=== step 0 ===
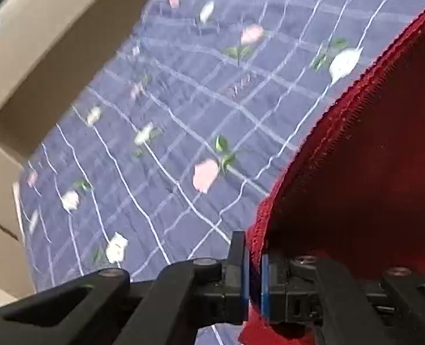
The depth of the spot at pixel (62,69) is 170 centimetres.
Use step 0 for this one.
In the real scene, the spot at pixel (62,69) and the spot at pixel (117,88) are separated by 84 centimetres, point to point.
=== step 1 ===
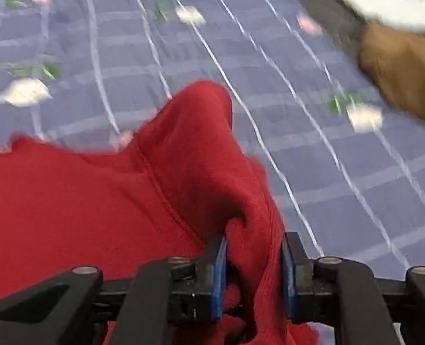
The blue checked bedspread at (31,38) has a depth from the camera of 48 centimetres.
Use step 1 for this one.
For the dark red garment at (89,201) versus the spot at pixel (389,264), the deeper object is the spot at pixel (389,264).
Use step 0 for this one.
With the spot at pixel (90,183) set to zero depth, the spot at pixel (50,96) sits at 94 centimetres.
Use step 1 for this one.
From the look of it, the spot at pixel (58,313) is 8 centimetres from the camera.
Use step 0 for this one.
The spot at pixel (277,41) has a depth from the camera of 64 centimetres.
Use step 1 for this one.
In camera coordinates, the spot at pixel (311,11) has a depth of 75 centimetres.
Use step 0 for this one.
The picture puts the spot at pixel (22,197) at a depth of 105 centimetres.
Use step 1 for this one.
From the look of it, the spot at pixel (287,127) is 41 centimetres from the camera.
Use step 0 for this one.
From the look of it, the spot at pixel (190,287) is 10 centimetres from the camera.
